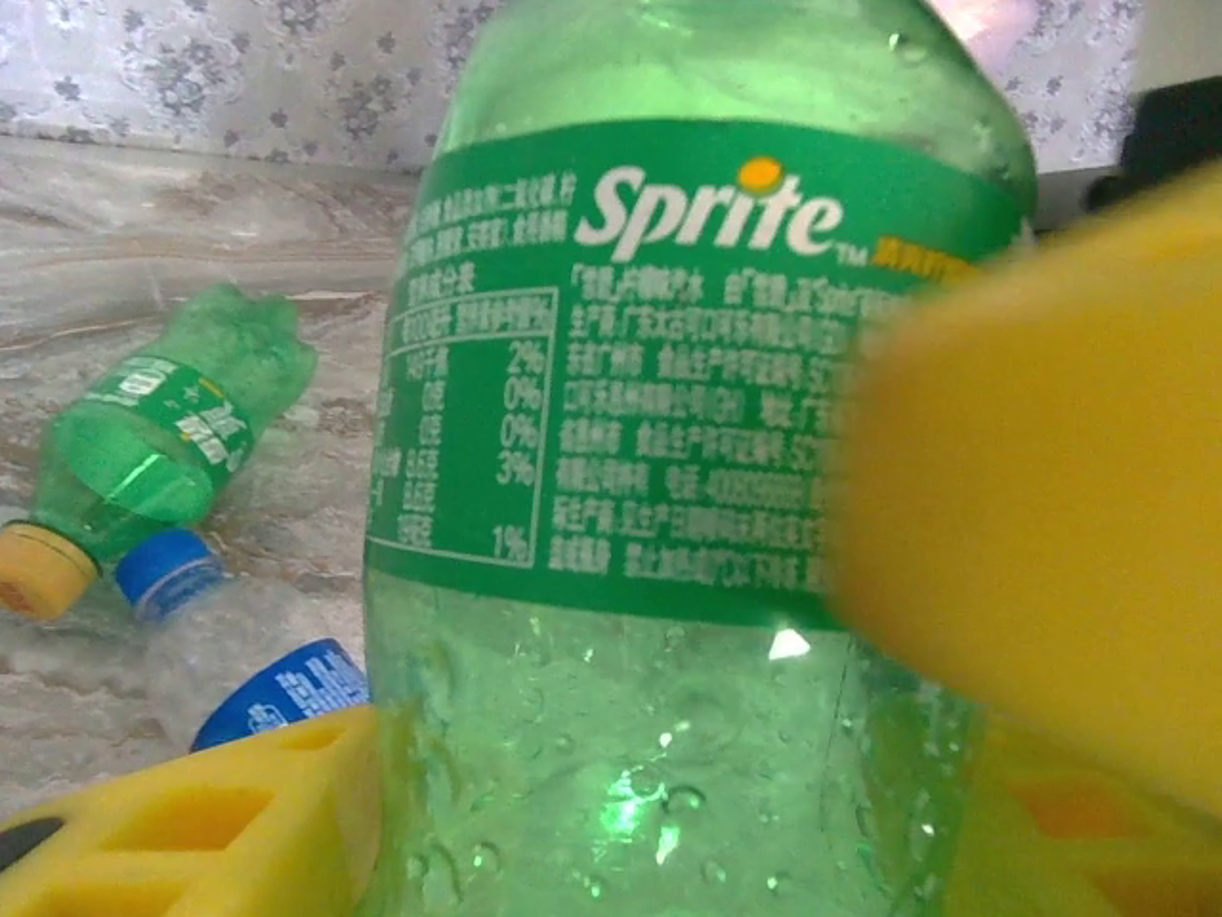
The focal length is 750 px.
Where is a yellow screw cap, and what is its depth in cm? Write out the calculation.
Location: (48, 572)
Edges: (49, 532), (49, 618)
Span in the image = 618 - 532 = 86 px
Actual span ≈ 2.8 cm
Depth = focal length × actual span / span in the image = 750 × 2.8 / 86 = 24.4 cm
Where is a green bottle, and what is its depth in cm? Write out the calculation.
Location: (138, 457)
Edges: (91, 388), (202, 516)
Span in the image = √((202 - 91)² + (516 - 388)²) = 169 px
Actual span ≈ 5.9 cm
Depth = focal length × actual span / span in the image = 750 × 5.9 / 169 = 26.2 cm
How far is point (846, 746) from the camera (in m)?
0.051
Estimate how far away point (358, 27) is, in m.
0.472
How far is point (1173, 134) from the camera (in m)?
0.091
